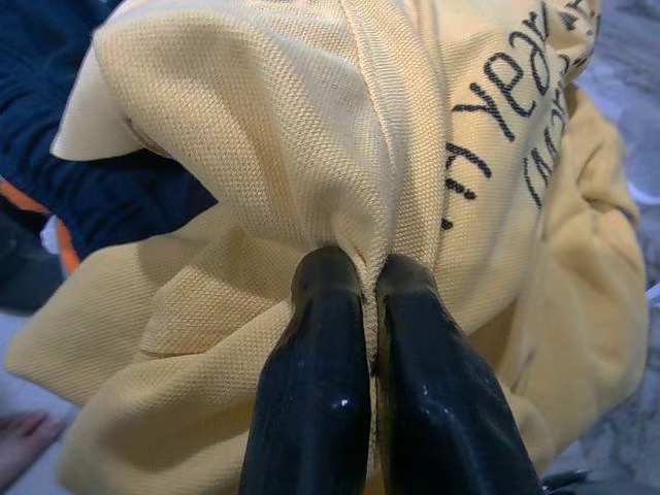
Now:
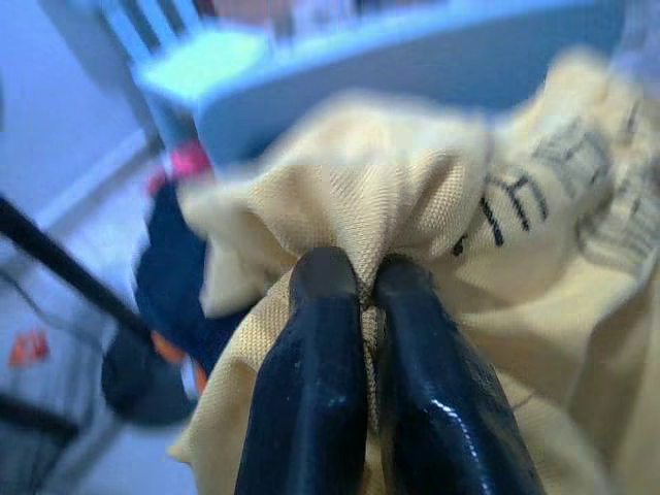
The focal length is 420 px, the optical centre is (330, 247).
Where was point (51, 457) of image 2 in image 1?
out of view
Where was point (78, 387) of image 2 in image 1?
out of view
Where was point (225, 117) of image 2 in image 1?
out of view
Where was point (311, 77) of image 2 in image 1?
out of view
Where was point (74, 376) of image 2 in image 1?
out of view
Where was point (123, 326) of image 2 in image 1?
out of view
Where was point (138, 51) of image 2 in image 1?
out of view
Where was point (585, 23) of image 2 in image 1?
out of view
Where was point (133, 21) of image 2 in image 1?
out of view
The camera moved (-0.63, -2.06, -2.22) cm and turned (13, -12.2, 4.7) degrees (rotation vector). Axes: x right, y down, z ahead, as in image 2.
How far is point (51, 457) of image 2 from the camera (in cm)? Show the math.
In image 1: out of view, so can't triangulate
Estimated depth ≈ 85.2 cm
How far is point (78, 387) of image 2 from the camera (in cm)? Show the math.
In image 1: out of view, so can't triangulate
Estimated depth ≈ 91.1 cm
